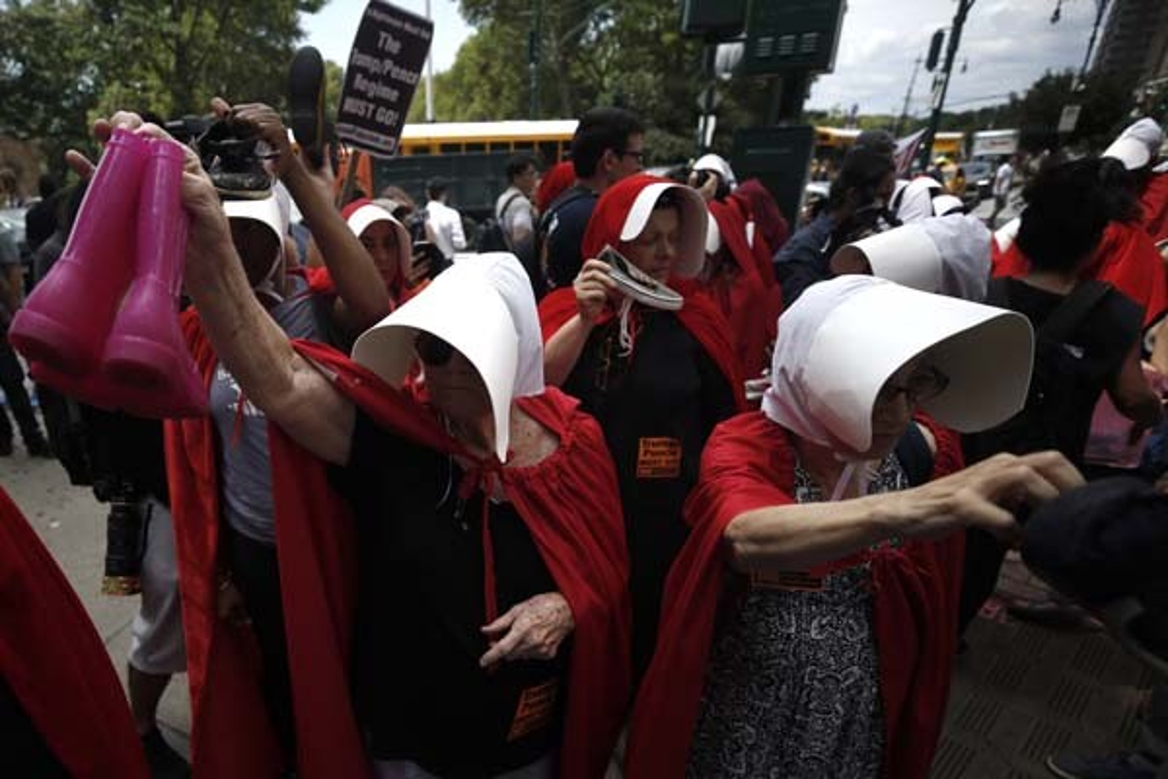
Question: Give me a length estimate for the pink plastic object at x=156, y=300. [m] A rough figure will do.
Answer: 0.3 m.

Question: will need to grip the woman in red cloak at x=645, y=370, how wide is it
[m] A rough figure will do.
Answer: 0.4 m.

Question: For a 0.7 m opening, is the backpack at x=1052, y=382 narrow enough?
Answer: Yes.

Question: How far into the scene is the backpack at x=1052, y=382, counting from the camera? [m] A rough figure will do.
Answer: 1.7 m.

